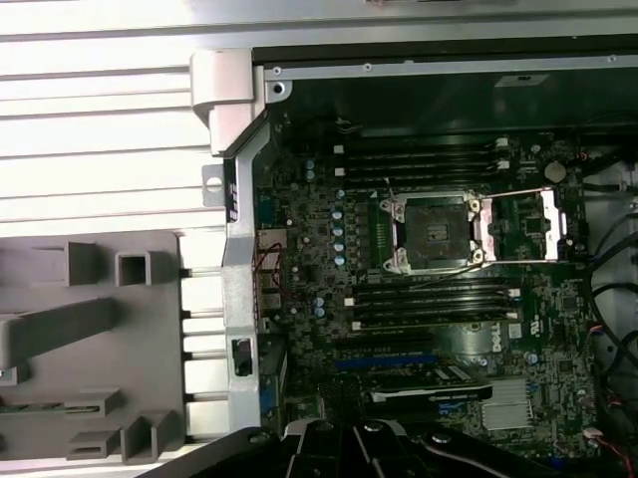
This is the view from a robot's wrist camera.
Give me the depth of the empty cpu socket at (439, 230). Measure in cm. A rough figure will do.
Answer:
36 cm
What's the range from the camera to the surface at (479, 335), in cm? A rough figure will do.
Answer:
36 cm
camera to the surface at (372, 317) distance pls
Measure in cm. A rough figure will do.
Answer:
36 cm
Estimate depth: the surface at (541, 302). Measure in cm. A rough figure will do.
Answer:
36 cm
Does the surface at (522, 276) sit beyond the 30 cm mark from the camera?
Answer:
yes
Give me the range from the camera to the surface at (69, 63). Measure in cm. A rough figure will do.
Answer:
38 cm
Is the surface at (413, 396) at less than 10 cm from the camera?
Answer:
no
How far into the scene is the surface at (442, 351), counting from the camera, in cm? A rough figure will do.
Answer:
36 cm
